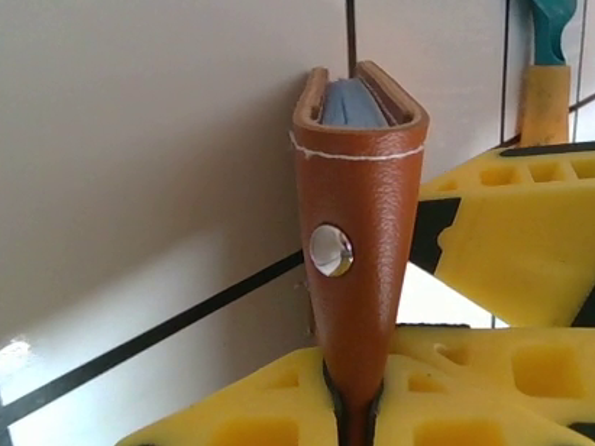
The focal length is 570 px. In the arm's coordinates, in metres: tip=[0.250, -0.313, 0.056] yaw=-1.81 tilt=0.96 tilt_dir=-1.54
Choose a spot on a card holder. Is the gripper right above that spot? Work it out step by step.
Card holder: at (355, 187)
Where the gripper would land: (178, 305)
Gap right in the picture ~ -0.015 m (measured in the arm's xy plane; from this camera angle, the point appears right of the landing spot)
Gap up in the picture ~ 0.039 m
Picture right, in the arm's axes = (cos(yaw), sin(yaw)) = (cos(-1.81), sin(-1.81)) = (-0.237, -0.972)
Picture up, in the arm's axes = (-sin(yaw), cos(yaw)) = (0.972, -0.237)
Move = gap right * picture right + gap up * picture up = -0.015 * (-0.237, -0.972) + 0.039 * (0.972, -0.237) = (0.041, 0.005) m
Target = tip + move = (0.250, -0.313) + (0.041, 0.005) = (0.291, -0.308) m
Length of the move = sqrt(0.041**2 + 0.005**2) = 0.041 m
Lined up (within 0.02 m)? 0.041 >= 0.02, so no
